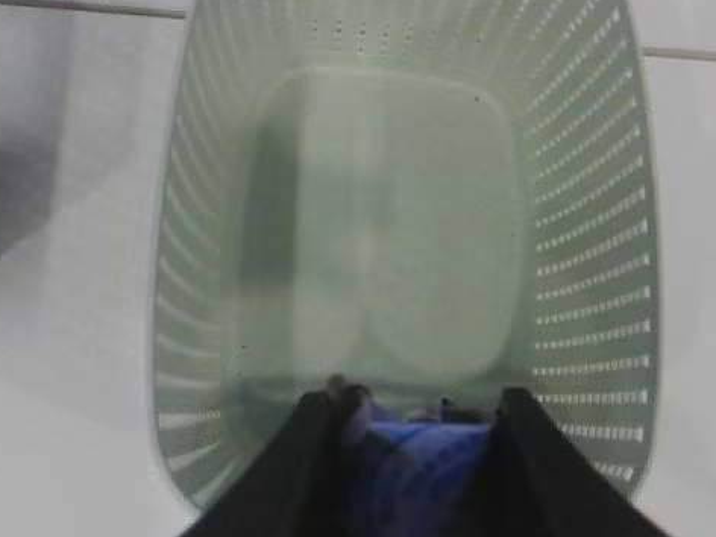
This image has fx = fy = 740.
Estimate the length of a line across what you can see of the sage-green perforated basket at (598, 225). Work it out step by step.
Actual size: about 15.7 cm
Edge pixels: (160, 216), (656, 216)
Apparent size = 656 - 160 = 496 px
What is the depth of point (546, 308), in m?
0.304
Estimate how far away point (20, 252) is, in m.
0.289
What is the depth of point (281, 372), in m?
0.294
